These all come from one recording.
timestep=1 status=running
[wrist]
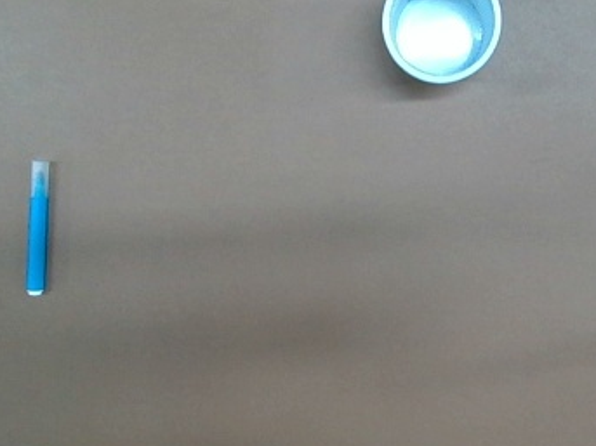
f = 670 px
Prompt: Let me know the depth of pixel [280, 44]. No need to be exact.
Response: 62 centimeters.

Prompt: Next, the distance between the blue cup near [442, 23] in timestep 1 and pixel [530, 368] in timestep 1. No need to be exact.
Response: 34 centimeters.

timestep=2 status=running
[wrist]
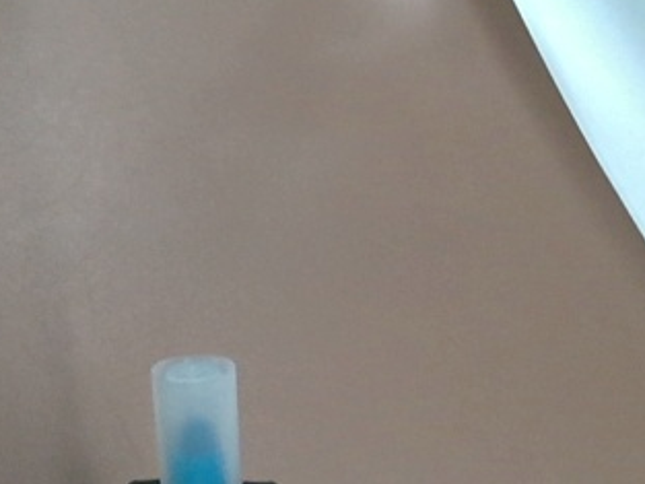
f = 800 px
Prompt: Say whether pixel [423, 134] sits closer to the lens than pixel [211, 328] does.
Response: Nope.

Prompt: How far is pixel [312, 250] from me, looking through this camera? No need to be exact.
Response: 43 centimeters.

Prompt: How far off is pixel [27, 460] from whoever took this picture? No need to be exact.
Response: 34 centimeters.

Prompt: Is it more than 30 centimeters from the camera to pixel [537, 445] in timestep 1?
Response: Yep.

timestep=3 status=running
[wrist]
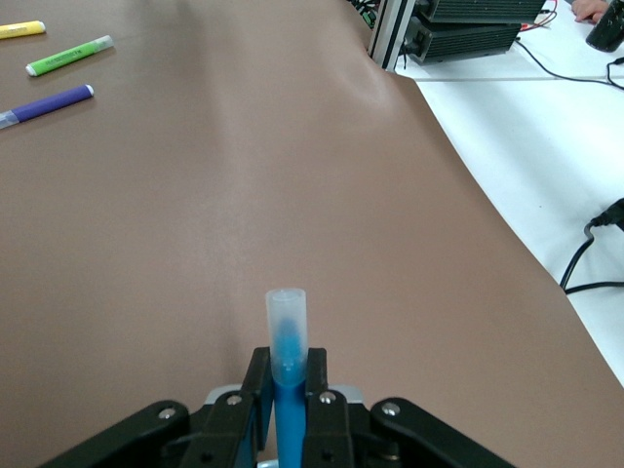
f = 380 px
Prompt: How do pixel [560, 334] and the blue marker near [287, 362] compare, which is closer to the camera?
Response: The blue marker near [287, 362].

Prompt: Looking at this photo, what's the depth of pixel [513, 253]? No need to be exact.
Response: 43 centimeters.

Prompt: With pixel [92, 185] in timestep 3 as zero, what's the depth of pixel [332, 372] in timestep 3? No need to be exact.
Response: -9 centimeters.

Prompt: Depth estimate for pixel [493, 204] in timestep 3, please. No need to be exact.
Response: 49 centimeters.

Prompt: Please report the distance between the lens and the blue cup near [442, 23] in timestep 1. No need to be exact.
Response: 58 centimeters.

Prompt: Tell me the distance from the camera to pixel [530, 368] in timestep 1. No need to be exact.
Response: 63 centimeters.

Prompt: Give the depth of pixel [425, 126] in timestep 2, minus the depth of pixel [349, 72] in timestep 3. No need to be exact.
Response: -12 centimeters.

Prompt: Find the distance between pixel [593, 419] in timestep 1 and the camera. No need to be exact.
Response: 63 centimeters.

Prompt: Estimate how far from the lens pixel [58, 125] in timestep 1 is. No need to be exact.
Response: 66 centimeters.

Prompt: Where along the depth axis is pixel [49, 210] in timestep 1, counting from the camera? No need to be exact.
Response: 68 centimeters.

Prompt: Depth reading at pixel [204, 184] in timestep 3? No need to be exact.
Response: 43 centimeters.

